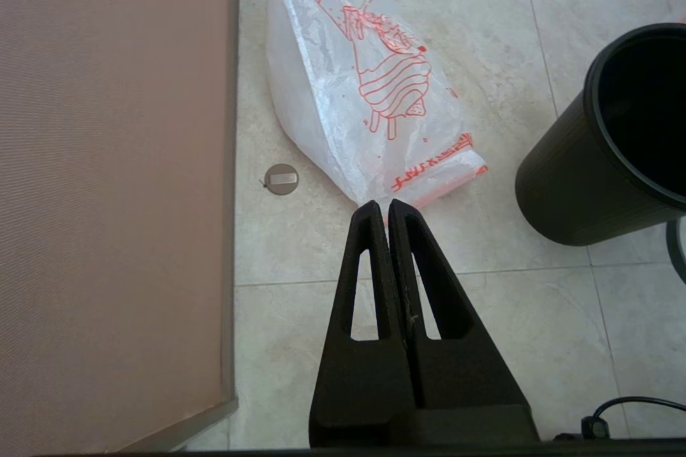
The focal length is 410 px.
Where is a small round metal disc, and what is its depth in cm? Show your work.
Location: (281, 175)
Opposite edges: (264, 179), (298, 179)
Apparent size = 298 − 264 = 34 px
Physical size ≈ 5.8 cm
Distance from the camera = focal length × physical size / apparent size = 410 × 5.8 / 34 = 69.9 cm
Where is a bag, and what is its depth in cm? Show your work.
Location: (363, 94)
Opposite edges: (287, 134), (433, 55)
Apparent size = √((433 − 287)² + (134 − 55)²) = 166 px
Physical size ≈ 28.5 cm
Distance from the camera = focal length × physical size / apparent size = 410 × 28.5 / 166 = 70.4 cm
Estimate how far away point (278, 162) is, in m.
0.737
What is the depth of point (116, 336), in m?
0.354
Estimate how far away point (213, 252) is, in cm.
57.7
